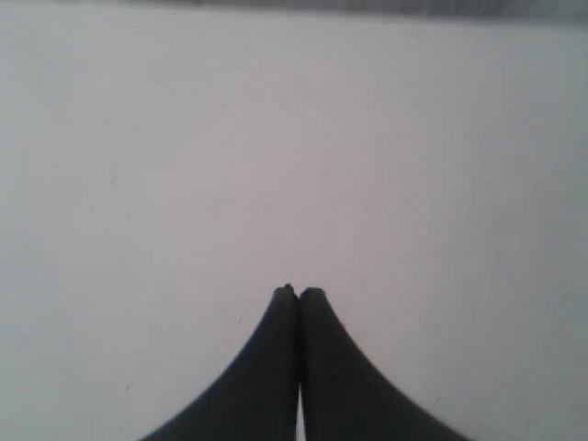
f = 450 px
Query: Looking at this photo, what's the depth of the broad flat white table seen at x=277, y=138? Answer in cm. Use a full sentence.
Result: The broad flat white table seen at x=277, y=138 has a depth from the camera of 46.8 centimeters.
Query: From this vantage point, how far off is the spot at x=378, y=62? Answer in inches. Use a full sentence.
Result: From the viewpoint of this photo, the spot at x=378, y=62 is 21.7 inches away.
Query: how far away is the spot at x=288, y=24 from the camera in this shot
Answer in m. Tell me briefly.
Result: The depth of the spot at x=288, y=24 is 0.616 meters.
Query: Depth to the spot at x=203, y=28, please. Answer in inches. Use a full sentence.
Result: Seen from the camera, the spot at x=203, y=28 lies at a depth of 24.3 inches.
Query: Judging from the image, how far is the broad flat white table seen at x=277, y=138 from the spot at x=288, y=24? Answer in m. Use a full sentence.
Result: The spot at x=288, y=24 lies at a distance from the broad flat white table seen at x=277, y=138 of about 0.229 meters.
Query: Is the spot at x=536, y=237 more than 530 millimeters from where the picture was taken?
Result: no
